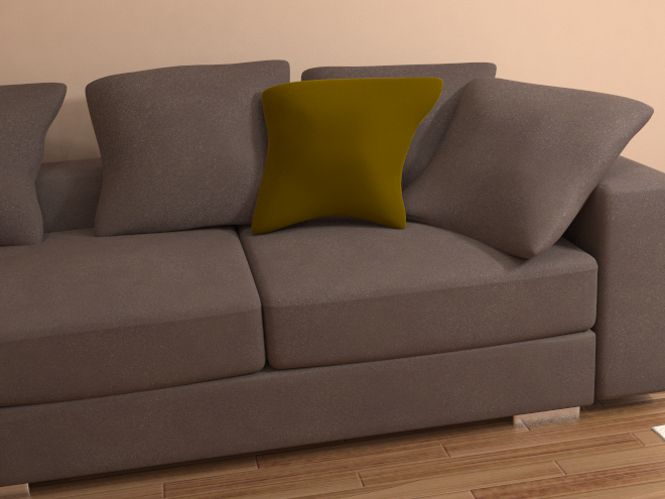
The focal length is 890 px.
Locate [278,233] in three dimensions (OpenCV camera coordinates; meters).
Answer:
(-0.19, -0.06, 3.10)

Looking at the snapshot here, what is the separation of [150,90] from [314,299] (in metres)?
1.12

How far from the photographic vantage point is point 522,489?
2.56 metres

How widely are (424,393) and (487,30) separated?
188 cm

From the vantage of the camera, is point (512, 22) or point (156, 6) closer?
point (156, 6)

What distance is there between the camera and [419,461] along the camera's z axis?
8.90 ft

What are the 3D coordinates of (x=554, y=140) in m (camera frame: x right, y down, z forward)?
(0.68, -0.33, 2.77)

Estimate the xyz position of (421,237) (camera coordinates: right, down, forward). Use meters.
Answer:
(0.29, -0.04, 2.90)

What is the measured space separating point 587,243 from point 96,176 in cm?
178

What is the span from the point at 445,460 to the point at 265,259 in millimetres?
824

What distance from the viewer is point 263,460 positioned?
2757 millimetres

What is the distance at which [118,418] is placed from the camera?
2579 mm

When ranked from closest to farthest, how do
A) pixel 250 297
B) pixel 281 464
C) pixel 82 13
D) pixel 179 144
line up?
1. pixel 250 297
2. pixel 281 464
3. pixel 179 144
4. pixel 82 13

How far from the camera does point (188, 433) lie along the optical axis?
2.64 meters

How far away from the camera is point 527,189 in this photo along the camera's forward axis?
274cm

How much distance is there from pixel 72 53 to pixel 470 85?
1634 mm

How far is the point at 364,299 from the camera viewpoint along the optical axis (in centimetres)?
261

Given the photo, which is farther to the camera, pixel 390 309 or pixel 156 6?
pixel 156 6

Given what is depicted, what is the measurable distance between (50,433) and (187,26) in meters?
1.86

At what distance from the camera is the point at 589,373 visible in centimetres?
284

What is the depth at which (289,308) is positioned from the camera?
8.46 ft

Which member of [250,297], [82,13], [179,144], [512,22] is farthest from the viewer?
[512,22]

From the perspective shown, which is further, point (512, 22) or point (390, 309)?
point (512, 22)
